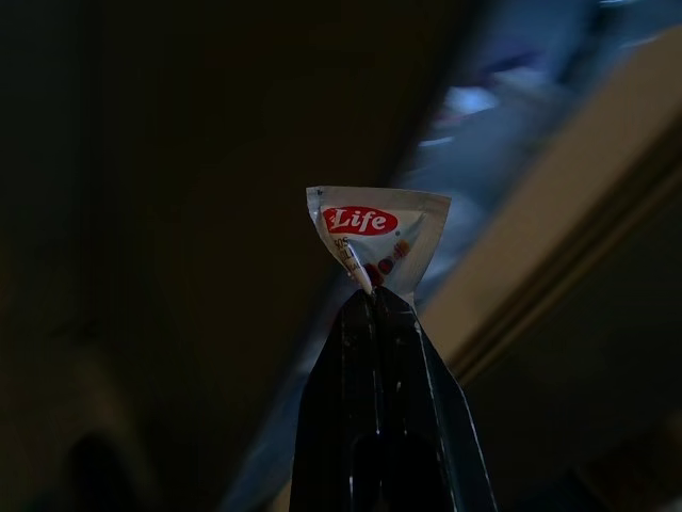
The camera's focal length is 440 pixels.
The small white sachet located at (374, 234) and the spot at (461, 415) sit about fifty-two millimetres from each other.
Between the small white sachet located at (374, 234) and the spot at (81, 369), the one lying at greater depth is the spot at (81, 369).
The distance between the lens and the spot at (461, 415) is sixty-nine millimetres.
